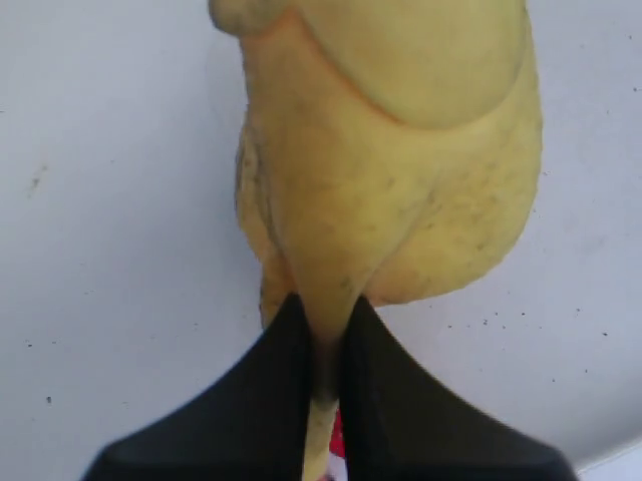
How far is the yellow rubber @ (390,179) away from the spot at pixel (376,19)?
a. 0.6 inches
b. 1.1 inches
c. 2.3 inches
d. 4.7 inches
Answer: b. 1.1 inches
In three-dimensional space, how far apart are the spot at pixel (322,341) and the spot at pixel (54,449)?
a. 1.7 inches
b. 3.8 inches
c. 8.2 inches
d. 0.8 inches
Answer: c. 8.2 inches
Measure the spot at pixel (372,330) to the spot at pixel (47,21), straight line.
a. 5.9 inches
b. 11.5 inches
Answer: b. 11.5 inches
